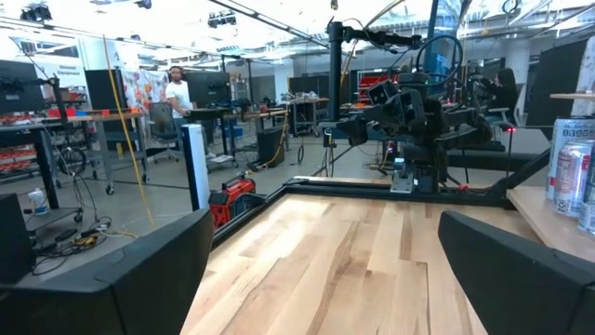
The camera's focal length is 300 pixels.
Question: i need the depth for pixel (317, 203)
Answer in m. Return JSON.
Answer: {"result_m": 0.76}

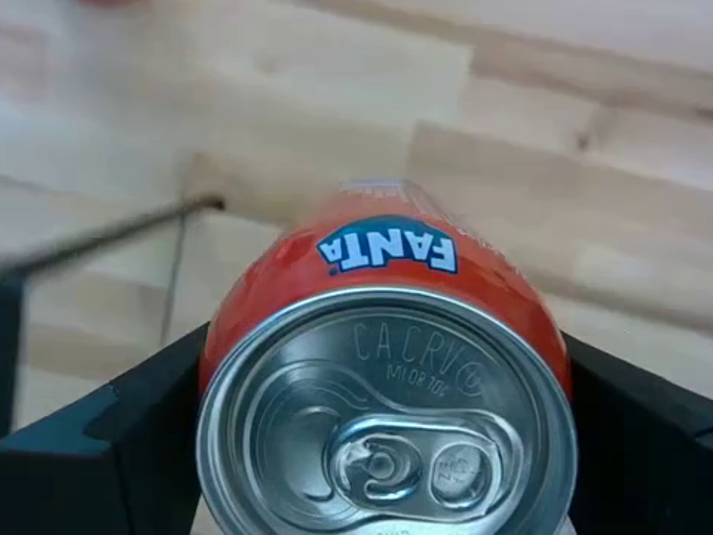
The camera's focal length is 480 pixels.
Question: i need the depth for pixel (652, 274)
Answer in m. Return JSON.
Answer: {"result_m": 0.30}

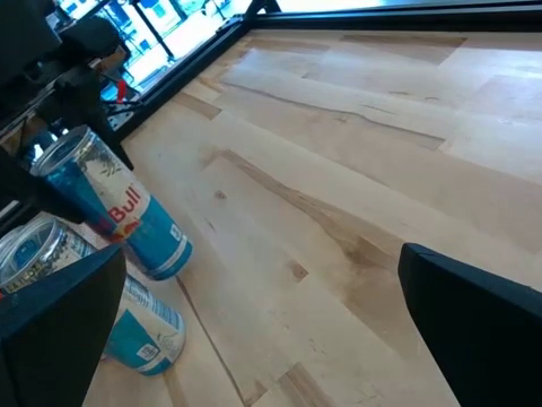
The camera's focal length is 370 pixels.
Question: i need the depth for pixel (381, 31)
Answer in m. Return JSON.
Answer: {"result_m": 0.47}

